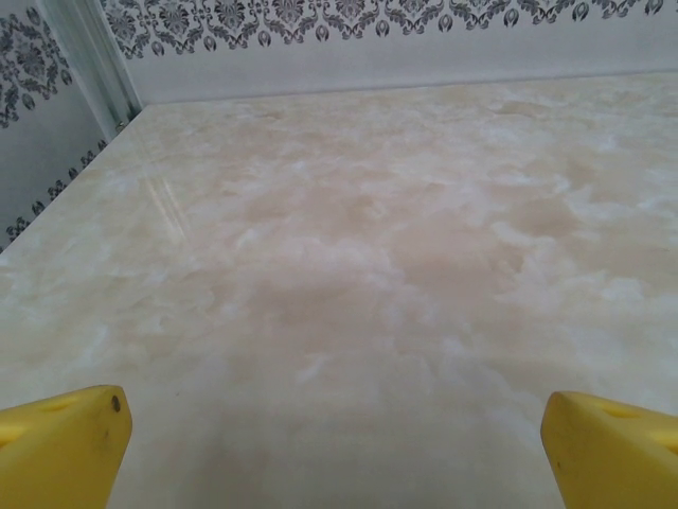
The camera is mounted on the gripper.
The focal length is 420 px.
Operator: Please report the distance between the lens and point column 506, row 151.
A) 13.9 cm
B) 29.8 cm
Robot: B
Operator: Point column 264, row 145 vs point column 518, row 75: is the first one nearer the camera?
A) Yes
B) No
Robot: A
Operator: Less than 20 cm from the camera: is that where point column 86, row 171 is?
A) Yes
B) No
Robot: B
